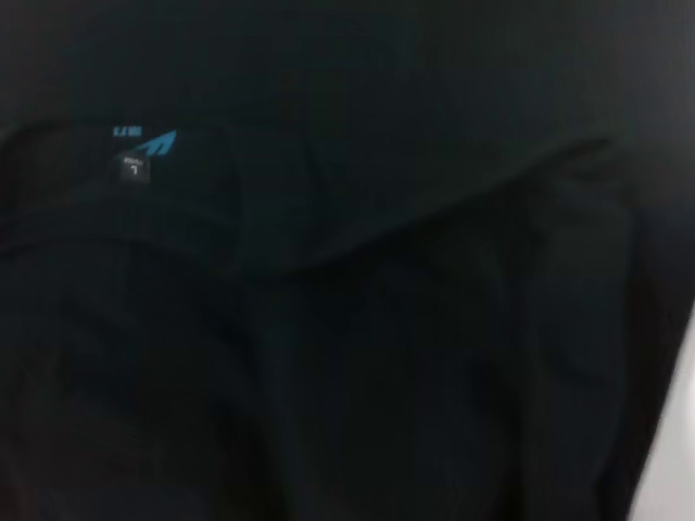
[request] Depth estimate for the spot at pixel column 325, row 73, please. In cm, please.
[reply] 30.9
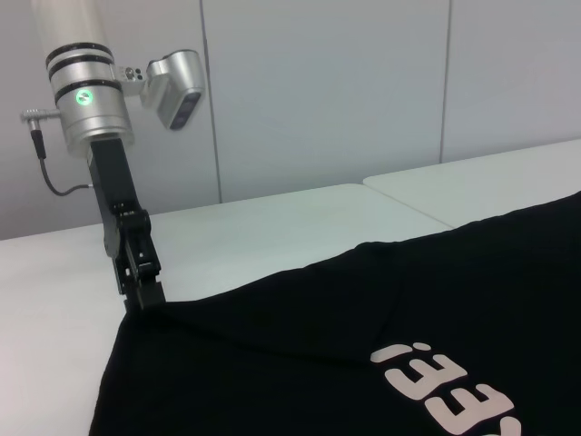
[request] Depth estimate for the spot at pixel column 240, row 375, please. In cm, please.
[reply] 41.2
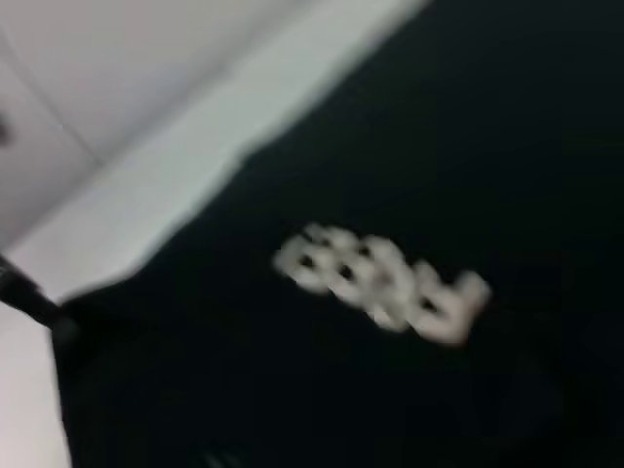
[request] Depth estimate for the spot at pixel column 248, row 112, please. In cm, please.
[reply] 82.6
